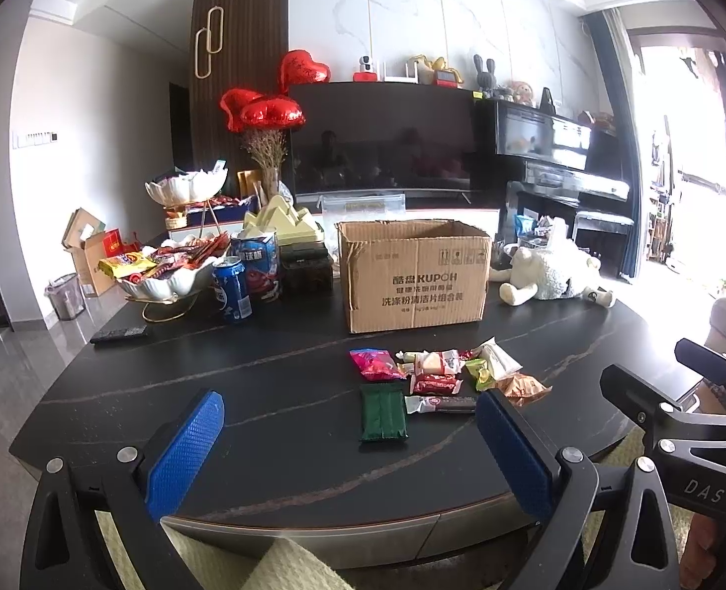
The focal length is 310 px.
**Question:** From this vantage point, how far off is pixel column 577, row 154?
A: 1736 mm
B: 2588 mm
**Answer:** A

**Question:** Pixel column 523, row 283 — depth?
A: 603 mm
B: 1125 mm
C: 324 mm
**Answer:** A

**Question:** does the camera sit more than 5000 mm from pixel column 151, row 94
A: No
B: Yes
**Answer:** A

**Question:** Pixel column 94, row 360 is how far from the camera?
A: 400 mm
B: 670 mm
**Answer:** A

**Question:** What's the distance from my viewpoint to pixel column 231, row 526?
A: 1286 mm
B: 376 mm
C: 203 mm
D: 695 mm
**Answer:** C

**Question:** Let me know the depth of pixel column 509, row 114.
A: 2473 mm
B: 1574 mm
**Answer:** B

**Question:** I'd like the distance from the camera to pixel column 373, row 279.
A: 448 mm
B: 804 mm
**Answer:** A

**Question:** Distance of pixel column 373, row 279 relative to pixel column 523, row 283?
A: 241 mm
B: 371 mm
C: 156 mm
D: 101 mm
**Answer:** B

